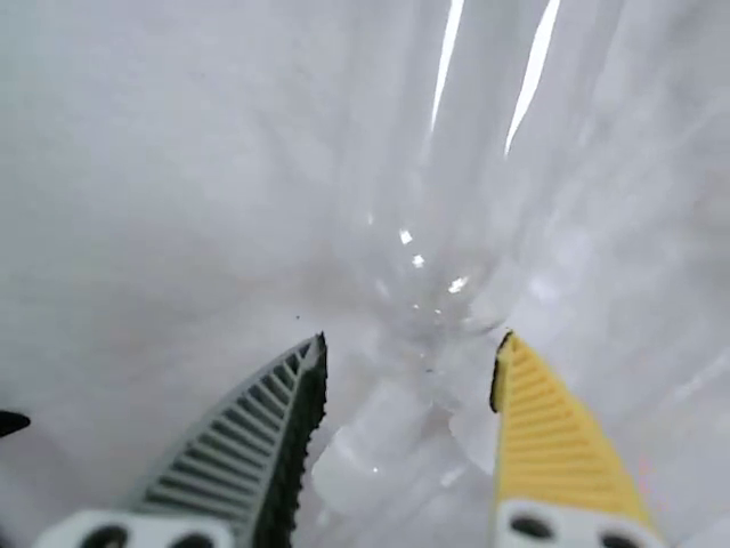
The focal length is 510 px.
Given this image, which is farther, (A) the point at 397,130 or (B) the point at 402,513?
(B) the point at 402,513

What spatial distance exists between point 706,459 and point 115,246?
0.201 meters

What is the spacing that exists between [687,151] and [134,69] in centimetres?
14.6

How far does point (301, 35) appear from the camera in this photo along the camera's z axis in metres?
0.128

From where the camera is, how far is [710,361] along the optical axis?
16.1 cm

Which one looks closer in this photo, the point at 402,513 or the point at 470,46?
the point at 470,46

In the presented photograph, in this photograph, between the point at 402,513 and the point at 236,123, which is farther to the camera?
the point at 402,513

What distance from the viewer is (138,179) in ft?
0.464

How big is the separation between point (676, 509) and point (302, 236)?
0.529 feet

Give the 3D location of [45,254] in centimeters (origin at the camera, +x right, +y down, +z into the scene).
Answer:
(-9.3, -0.6, 14.9)

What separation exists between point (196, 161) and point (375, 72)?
53 millimetres

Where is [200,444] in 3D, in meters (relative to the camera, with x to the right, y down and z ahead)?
(-0.030, 0.030, 0.093)

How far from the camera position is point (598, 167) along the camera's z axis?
0.139 meters

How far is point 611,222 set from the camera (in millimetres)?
145

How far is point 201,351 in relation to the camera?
160mm

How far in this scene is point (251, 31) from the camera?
12.8cm

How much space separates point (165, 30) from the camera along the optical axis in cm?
12.8

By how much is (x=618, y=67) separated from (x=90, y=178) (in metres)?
0.142

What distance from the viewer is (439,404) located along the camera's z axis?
0.166 metres

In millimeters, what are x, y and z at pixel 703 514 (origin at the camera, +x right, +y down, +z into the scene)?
(119, 84, 182)
